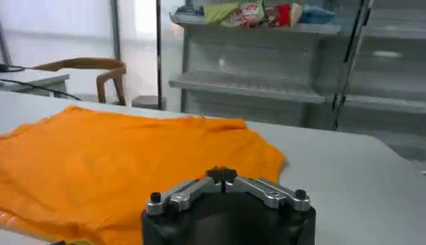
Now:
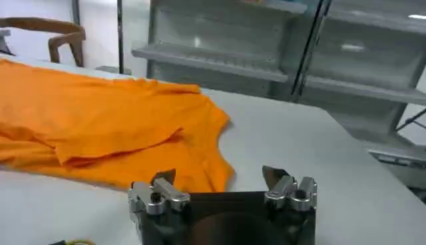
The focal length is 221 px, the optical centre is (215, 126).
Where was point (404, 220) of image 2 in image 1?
out of view
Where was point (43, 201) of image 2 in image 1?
out of view
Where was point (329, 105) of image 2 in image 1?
[371, 124]
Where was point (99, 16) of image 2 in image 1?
[137, 51]
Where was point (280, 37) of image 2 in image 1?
[312, 57]
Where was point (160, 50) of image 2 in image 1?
[193, 79]
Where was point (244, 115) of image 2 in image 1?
[296, 151]
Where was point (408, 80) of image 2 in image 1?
out of view
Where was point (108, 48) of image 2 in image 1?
[144, 78]
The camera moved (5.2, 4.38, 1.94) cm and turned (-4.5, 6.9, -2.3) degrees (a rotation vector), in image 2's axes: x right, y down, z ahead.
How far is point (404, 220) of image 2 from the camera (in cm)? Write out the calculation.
Match in image 1: out of view, so can't triangulate
Depth by eye: about 25.6 cm
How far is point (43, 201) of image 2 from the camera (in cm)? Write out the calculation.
Match in image 1: out of view, so can't triangulate
Depth by eye: about 20.5 cm
